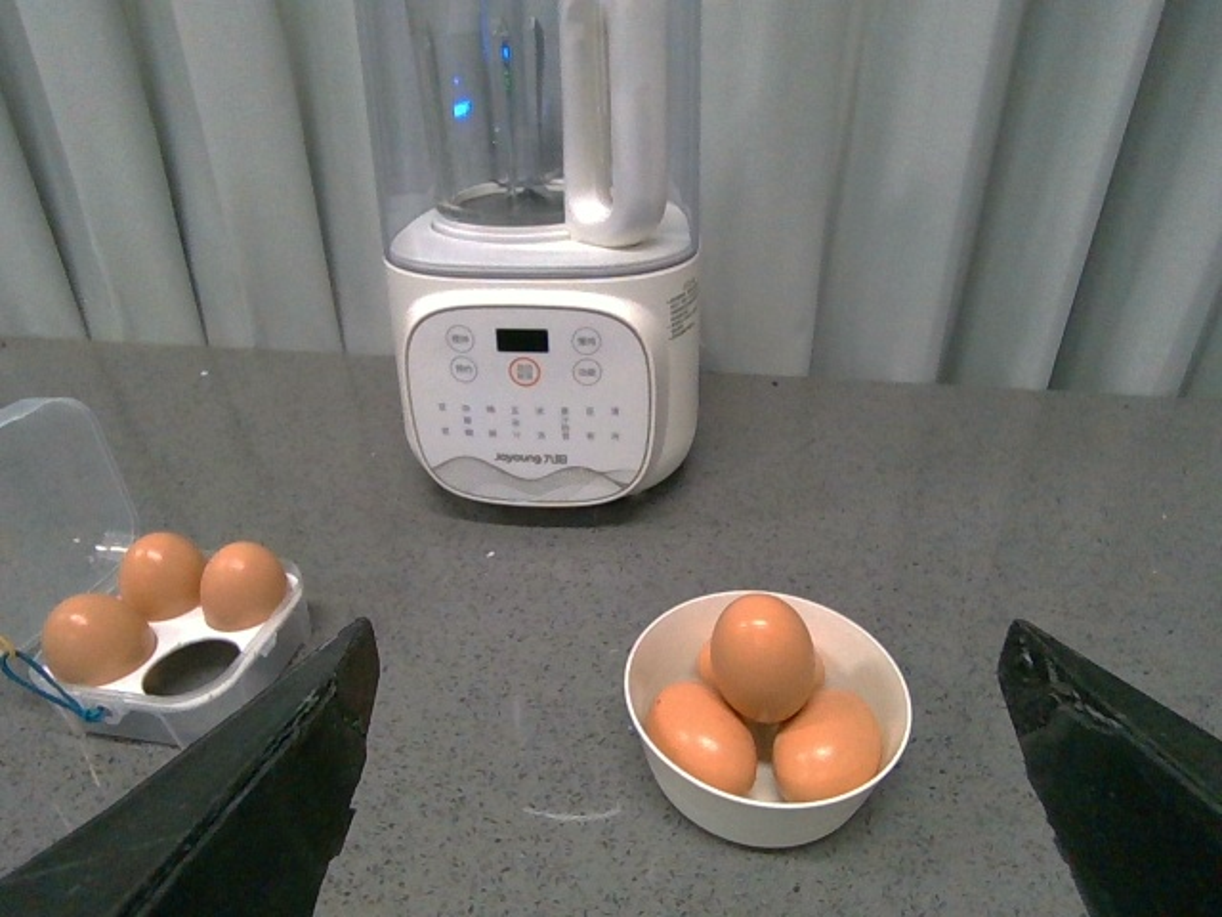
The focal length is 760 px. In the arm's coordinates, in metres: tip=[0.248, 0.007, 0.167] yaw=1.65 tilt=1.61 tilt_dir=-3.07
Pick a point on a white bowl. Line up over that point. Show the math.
White bowl: at (764, 812)
Where the gripper would land: below the picture
Error right in the picture ≈ 0.044 m
Error up in the picture ≈ 0.110 m
Picture right, in the arm's axes = (cos(yaw), sin(yaw)) = (cos(1.65), sin(1.65)) = (-0.079, 0.997)
Picture up, in the arm's axes = (-sin(yaw), cos(yaw)) = (-0.997, -0.079)
Move = error right * picture right + error up * picture up = 0.044 * (-0.079, 0.997) + 0.110 * (-0.997, -0.079) = (-0.113, 0.035) m
Goal = tip + move = (0.248, 0.007) + (-0.113, 0.035) = (0.135, 0.042) m
Distance to move = sqrt((-0.113)^2 + 0.035^2) = 0.118 m
Lined up before the move (within 0.02 m)? 0.118 >= 0.02, so no
